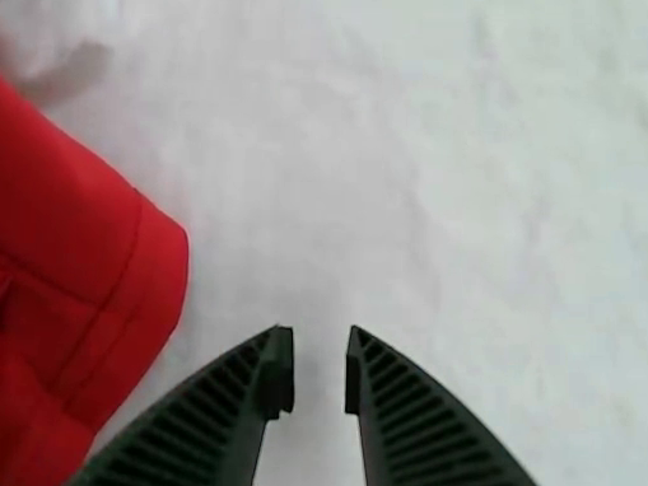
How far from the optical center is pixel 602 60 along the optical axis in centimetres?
13.3

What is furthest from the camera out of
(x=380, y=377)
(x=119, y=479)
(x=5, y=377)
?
(x=5, y=377)

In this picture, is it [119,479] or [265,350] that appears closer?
[119,479]

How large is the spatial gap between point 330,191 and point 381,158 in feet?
0.047

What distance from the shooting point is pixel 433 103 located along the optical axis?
138 mm

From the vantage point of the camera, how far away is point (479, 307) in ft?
0.438

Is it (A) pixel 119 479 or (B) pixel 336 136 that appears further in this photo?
(B) pixel 336 136

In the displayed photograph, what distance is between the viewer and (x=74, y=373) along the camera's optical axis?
0.438 ft

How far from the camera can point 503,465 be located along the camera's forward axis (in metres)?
0.085

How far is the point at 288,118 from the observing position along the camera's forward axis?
14.2 cm

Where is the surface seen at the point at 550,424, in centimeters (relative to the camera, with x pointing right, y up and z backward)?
(5.1, -4.1, -13.0)

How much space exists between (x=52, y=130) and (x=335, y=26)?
6.9cm

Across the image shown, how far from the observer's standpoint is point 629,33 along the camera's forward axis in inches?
5.22

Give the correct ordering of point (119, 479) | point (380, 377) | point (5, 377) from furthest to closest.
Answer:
1. point (5, 377)
2. point (380, 377)
3. point (119, 479)

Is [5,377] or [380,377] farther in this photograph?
[5,377]

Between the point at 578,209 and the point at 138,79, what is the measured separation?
0.111 meters

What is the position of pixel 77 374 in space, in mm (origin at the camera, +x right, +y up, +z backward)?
(-58, -31, -134)

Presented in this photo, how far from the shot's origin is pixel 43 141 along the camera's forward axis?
4.54 inches

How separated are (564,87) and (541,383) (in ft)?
0.223

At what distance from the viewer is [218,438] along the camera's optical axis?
3.74 inches

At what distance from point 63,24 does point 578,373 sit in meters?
0.143

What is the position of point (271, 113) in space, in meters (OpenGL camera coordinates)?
(-0.013, 0.032, -0.142)
